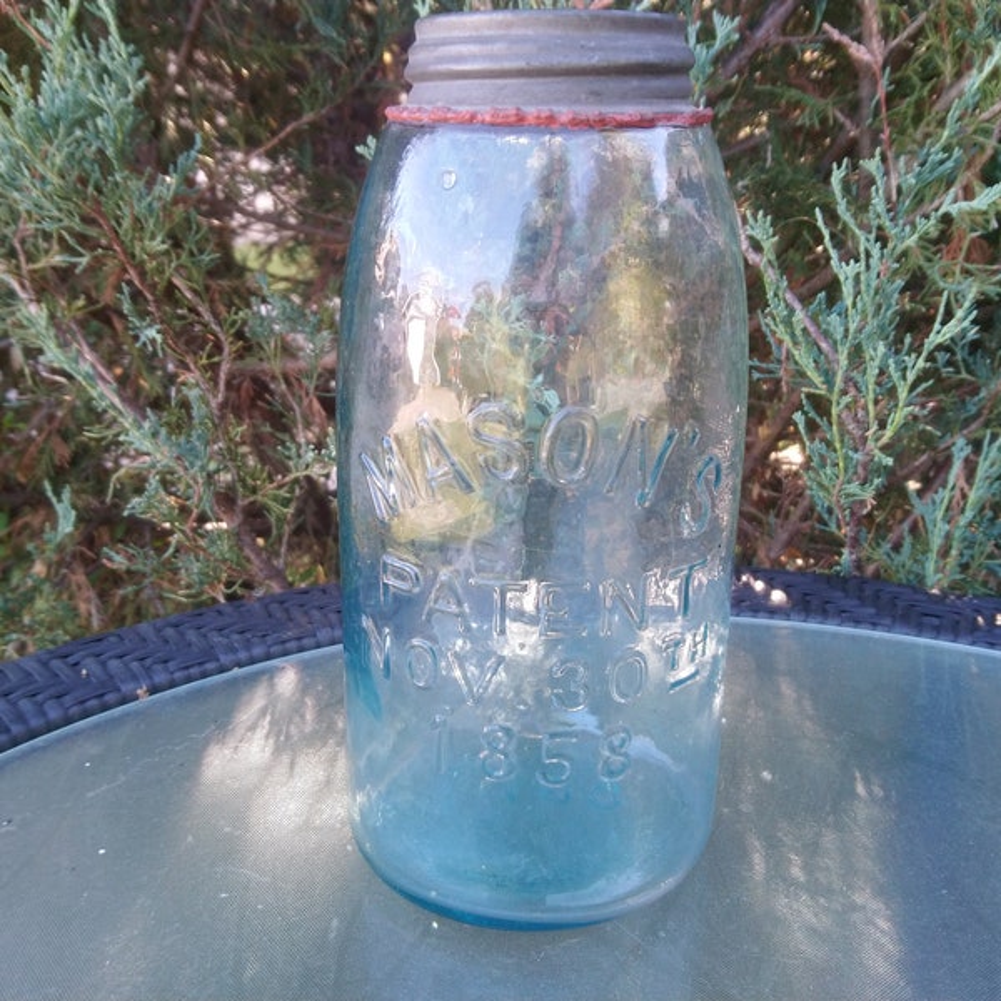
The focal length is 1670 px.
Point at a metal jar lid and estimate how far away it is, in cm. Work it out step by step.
Location: (553, 60)
Edges: (409, 60), (693, 60)
Size in pixels = 693 - 409 = 284 px
Real size ≈ 6.9 cm
Depth = focal length × real size / size in pixels = 1670 × 6.9 / 284 = 40.6 cm
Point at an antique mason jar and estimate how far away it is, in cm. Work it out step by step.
Location: (539, 471)
Edges: (526, 925), (553, 17)
Size in pixels = √((553 - 526)² + (925 - 17)²) = 908 px
Real size ≈ 25.4 cm
Depth = focal length × real size / size in pixels = 1670 × 25.4 / 908 = 46.7 cm
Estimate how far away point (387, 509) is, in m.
0.475
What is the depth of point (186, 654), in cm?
59.4
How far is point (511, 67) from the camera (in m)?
0.403
